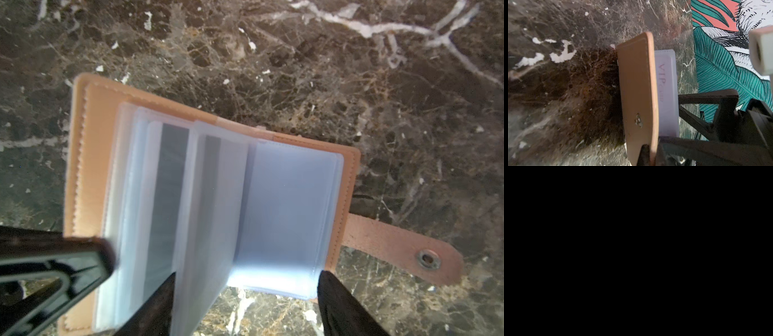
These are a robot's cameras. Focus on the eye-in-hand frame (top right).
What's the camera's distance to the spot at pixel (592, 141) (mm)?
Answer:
Around 140 millimeters.
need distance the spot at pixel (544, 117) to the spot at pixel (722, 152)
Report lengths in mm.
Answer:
119 millimeters
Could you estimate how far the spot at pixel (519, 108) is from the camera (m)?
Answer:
It's roughly 0.094 meters from the lens.
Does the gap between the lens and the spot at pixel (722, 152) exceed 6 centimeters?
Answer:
yep
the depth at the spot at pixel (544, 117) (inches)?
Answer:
Roughly 4.2 inches from the viewpoint.
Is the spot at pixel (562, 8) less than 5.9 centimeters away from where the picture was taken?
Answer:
nope
